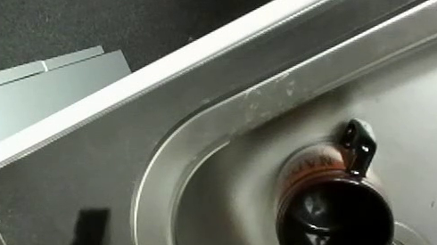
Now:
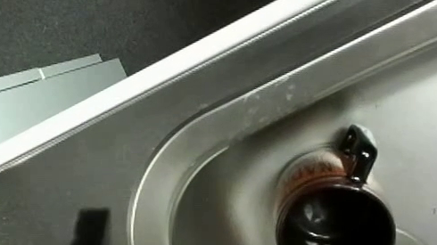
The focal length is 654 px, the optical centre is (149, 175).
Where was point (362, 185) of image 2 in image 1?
[361, 179]
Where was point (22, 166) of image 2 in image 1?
[26, 160]
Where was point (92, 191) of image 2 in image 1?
[95, 185]
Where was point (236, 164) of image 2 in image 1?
[238, 157]
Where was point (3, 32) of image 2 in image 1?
[5, 24]
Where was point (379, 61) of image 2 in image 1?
[379, 57]
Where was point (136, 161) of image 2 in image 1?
[140, 155]
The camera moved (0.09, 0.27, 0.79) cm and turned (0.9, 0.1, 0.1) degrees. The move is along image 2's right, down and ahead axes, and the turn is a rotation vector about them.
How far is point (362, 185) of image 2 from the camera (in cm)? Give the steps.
In image 1: (361, 179)
Lens distortion: small
Corrected for the turn = (361, 179) rotated by (-0.9, -0.1, -0.1) degrees = (360, 189)
Disparity in y = 189 - 185 = 4 px, too small to triangulate
Depth ≈ 49.5 cm
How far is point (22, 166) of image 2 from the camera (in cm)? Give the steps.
In image 1: (26, 160)
Lens distortion: small
Corrected for the turn = (26, 160) rotated by (-0.9, -0.1, -0.1) degrees = (25, 170)
Disparity in y = 170 - 166 = 4 px, too small to triangulate
Depth ≈ 48.3 cm
